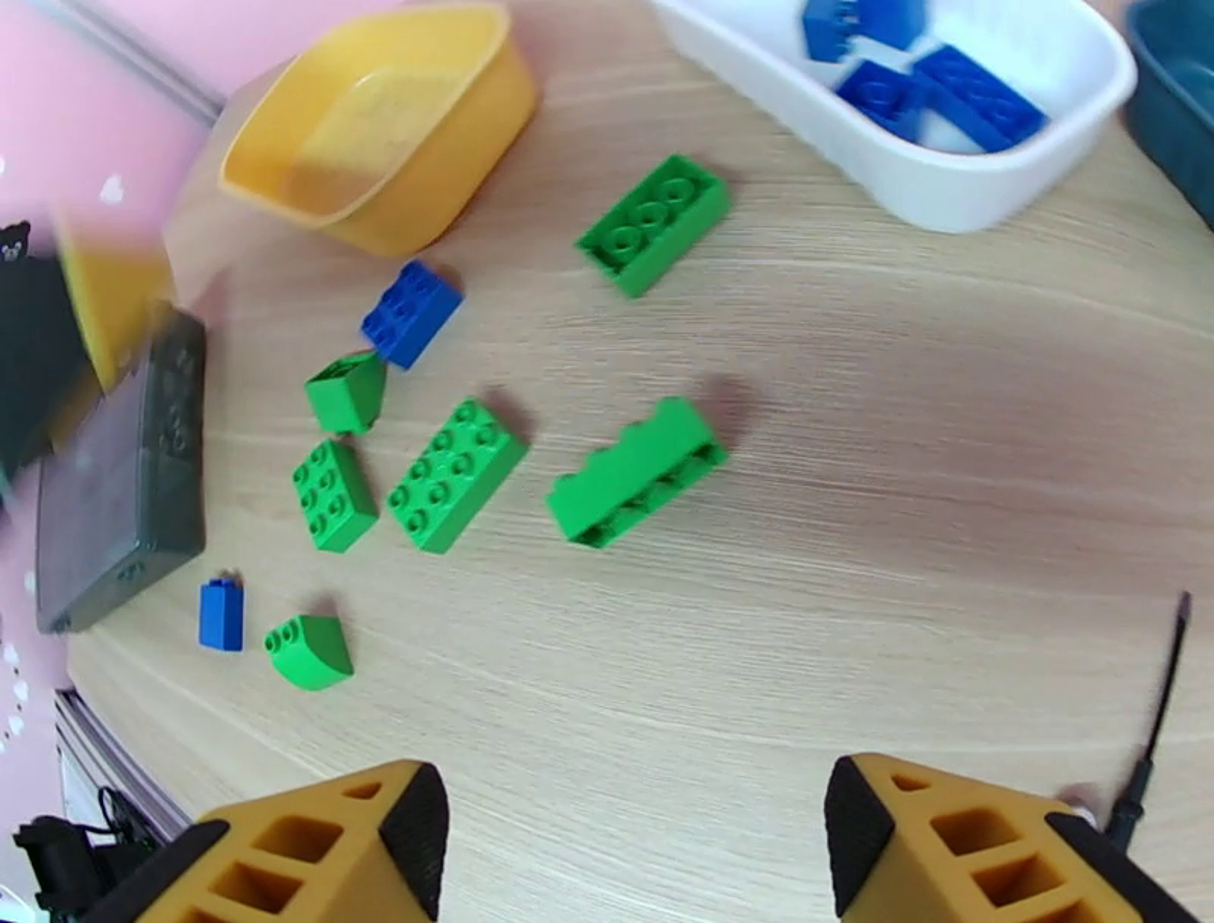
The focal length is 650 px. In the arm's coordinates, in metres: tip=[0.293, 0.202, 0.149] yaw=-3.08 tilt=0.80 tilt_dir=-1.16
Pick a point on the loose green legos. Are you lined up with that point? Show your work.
Loose green legos: at (635, 471)
Where the gripper would land, going straight down: (765, 710)
Gap right in the picture ≈ -0.037 m
Gap up in the picture ≈ 0.085 m
Picture right, in the arm's axes = (cos(yaw), sin(yaw)) = (cos(-3.08), sin(-3.08)) = (-0.998, -0.062)
Picture up, in the arm's axes = (-sin(yaw), cos(yaw)) = (0.062, -0.998)
Move = gap right · picture right + gap up · picture up = -0.037 · (-0.998, -0.062) + 0.085 · (0.062, -0.998) = (0.042, -0.083) m
New position = tip + move = (0.293, 0.202) + (0.042, -0.083) = (0.335, 0.119) m
Length of the move = √(0.042² + (-0.083)²) = 0.093 m
Lined up (within 0.02 m)? 0.093 ≥ 0.02, so no
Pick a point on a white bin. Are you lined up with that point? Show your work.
White bin: at (943, 190)
Where the gripper would land, going straight down: (765, 710)
Gap right in the picture ≈ 0.087 m
Gap up in the picture ≈ 0.171 m
Picture right, in the arm's axes = (cos(yaw), sin(yaw)) = (cos(-3.08), sin(-3.08)) = (-0.998, -0.062)
Picture up, in the arm's axes = (-sin(yaw), cos(yaw)) = (0.062, -0.998)
Move = gap right · picture right + gap up · picture up = 0.087 · (-0.998, -0.062) + 0.171 · (0.062, -0.998) = (-0.076, -0.176) m
New position = tip + move = (0.293, 0.202) + (-0.076, -0.176) = (0.217, 0.026) m
Length of the move = √((-0.076)² + (-0.176)²) = 0.192 m
Lined up (within 0.02 m)? 0.192 ≥ 0.02, so no
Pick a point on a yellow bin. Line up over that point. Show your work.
Yellow bin: at (439, 182)
Where the gripper would land, going straight down: (765, 710)
Gap right in the picture ≈ -0.135 m
Gap up in the picture ≈ 0.245 m
Picture right, in the arm's axes = (cos(yaw), sin(yaw)) = (cos(-3.08), sin(-3.08)) = (-0.998, -0.062)
Picture up, in the arm's axes = (-sin(yaw), cos(yaw)) = (0.062, -0.998)
Move = gap right · picture right + gap up · picture up = -0.135 · (-0.998, -0.062) + 0.245 · (0.062, -0.998) = (0.150, -0.236) m
New position = tip + move = (0.293, 0.202) + (0.150, -0.236) = (0.443, -0.034) m
Length of the move = √(0.150² + (-0.236)²) = 0.280 m
Lined up already (within 0.02 m)? 0.280 ≥ 0.02, so no
